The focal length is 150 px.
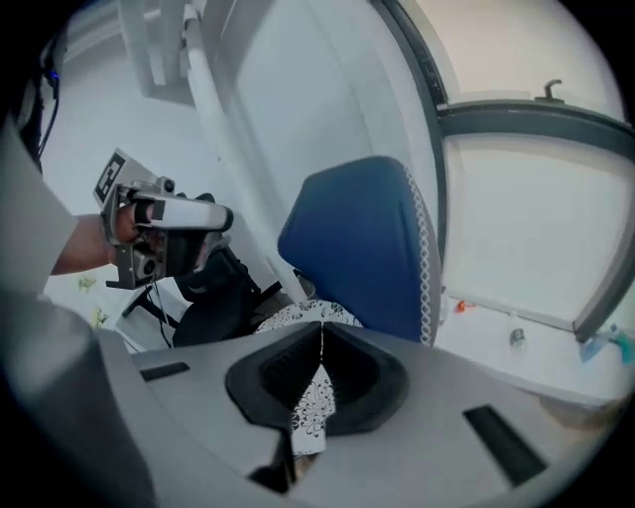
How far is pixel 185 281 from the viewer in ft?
2.440

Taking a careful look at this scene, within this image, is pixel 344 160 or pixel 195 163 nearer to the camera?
pixel 344 160

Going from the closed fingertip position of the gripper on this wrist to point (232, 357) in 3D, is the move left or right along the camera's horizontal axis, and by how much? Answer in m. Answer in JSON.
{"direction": "left", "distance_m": 0.033}

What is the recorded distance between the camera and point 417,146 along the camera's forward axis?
0.291 m

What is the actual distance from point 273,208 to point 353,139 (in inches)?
21.39

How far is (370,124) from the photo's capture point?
0.328 metres

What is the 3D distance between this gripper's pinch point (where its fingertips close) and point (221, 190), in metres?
1.219

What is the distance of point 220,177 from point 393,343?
1294mm

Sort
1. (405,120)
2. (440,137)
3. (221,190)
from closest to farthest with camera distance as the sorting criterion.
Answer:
(405,120) → (440,137) → (221,190)

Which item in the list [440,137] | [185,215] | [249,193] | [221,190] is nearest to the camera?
[185,215]

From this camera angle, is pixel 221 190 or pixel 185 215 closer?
pixel 185 215

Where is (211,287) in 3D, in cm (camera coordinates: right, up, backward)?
(-64.6, -22.7, -77.4)

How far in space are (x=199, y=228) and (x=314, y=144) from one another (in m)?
0.573

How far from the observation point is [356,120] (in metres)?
0.350

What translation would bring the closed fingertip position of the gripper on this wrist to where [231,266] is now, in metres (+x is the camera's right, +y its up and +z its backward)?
(-0.522, -0.049, -0.719)

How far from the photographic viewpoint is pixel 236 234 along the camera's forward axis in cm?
110.1

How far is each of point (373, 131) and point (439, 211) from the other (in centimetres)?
37.3

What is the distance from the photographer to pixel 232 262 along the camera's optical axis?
32.84 inches

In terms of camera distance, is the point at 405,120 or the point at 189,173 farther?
the point at 189,173

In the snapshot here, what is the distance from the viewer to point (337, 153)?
18.50 inches

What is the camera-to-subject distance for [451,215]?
494mm

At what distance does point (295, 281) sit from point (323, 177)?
728 millimetres

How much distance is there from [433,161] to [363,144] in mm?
220

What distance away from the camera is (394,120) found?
0.271 metres

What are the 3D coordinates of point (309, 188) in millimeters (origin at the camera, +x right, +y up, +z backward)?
(-25, 147, -344)

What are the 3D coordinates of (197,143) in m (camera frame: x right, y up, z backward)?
(-0.872, 0.763, -0.764)
